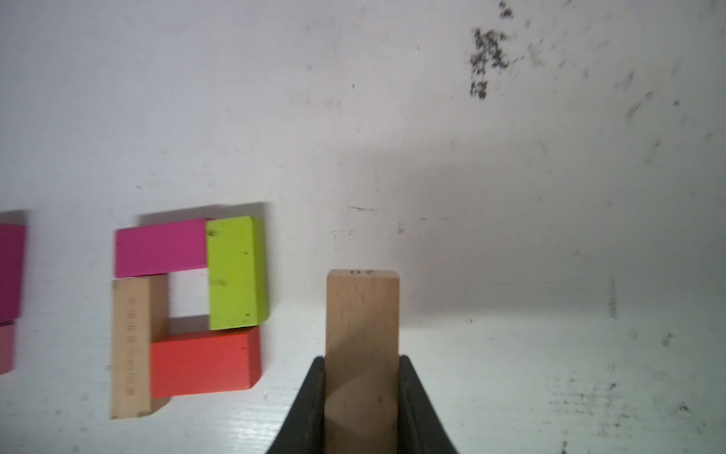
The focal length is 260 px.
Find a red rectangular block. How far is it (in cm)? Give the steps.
Location: (210, 361)
Edges: (150, 367), (259, 357)
Size in the image = sqrt((259 - 150)**2 + (367 - 357)**2) = 109 px
True size ~ 6.3 cm
Distance from the camera = focal length * true size / size in the image = 260 * 6.3 / 109 = 15.0 cm
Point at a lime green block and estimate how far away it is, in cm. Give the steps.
Location: (235, 237)
Edges: (208, 274), (265, 271)
Size in the image = sqrt((265 - 208)**2 + (274 - 271)**2) = 57 px
True size ~ 3.3 cm
Distance from the camera = focal length * true size / size in the image = 260 * 3.3 / 57 = 15.1 cm
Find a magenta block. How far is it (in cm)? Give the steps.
Location: (165, 248)
Edges: (115, 255), (205, 243)
Size in the image = sqrt((205 - 115)**2 + (255 - 243)**2) = 91 px
True size ~ 5.9 cm
Distance from the camera = focal length * true size / size in the image = 260 * 5.9 / 91 = 16.9 cm
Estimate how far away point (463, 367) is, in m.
0.15
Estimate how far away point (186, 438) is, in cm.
15.8
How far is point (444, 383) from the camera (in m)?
0.15
